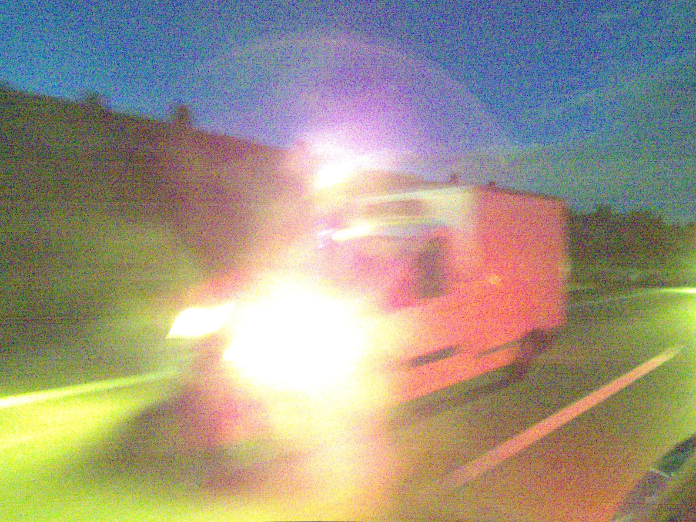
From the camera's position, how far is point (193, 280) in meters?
14.2

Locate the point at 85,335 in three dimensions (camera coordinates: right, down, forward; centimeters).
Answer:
(-487, 133, 769)

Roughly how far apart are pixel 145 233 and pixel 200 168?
7970 mm

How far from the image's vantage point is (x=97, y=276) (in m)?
12.4

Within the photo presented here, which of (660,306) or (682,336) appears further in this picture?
(660,306)

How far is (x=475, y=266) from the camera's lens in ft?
15.9

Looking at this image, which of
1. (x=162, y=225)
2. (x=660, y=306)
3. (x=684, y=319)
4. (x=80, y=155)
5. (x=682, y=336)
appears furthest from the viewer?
(x=80, y=155)

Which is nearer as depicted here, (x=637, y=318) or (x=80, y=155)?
(x=637, y=318)

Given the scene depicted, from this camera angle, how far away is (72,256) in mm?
12469

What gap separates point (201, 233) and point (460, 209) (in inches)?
536

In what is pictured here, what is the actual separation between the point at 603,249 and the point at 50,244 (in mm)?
53597

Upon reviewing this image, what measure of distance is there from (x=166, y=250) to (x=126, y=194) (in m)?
3.85

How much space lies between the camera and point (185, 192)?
18.7 metres

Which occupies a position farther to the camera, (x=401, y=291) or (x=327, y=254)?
(x=327, y=254)

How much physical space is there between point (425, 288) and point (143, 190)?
16.7 m

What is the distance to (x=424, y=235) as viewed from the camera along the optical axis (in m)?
4.55

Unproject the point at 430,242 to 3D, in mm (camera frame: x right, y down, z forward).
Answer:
(808, -180, 4333)

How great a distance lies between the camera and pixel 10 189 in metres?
13.9

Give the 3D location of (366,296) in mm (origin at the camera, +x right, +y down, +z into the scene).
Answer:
(165, 312, 4013)

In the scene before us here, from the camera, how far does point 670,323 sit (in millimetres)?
10536

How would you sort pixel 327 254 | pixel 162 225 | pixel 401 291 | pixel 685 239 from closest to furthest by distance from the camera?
1. pixel 401 291
2. pixel 327 254
3. pixel 162 225
4. pixel 685 239

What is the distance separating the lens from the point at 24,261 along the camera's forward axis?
11.5 m

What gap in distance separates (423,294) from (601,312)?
35.1 feet
